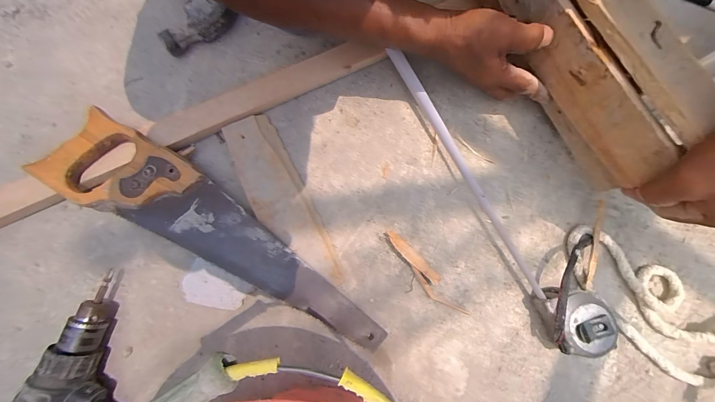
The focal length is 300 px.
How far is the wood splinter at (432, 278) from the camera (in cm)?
32.9
